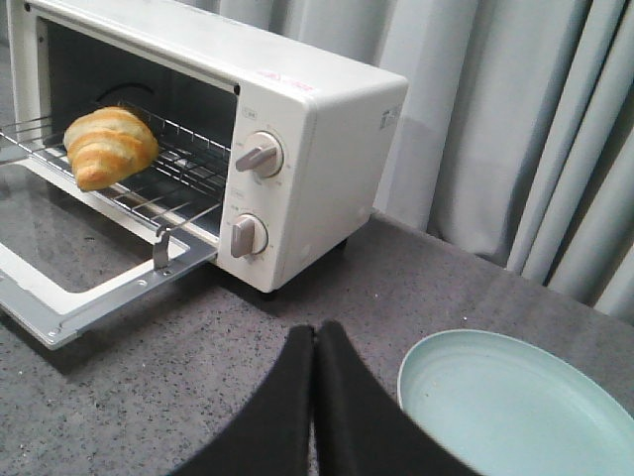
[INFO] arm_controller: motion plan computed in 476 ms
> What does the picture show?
It shows an open white toaster oven with a croissant on its rack, next to a pale green plate on a dark speckled surface.
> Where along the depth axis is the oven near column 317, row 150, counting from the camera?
approximately 15.2 inches
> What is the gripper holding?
The gripper doesn't appear to be holding anything.
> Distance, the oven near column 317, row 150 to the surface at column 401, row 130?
approximately 11.0 inches
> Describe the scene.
A white toaster oven with two knobs stands open on a dark speckled surface, with a croissant on its wire rack. A pale green plate lies to the right, and a light grey curtain hangs behind. A dark, blurry shape pokes in from the bottom edge.
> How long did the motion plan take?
476 ms
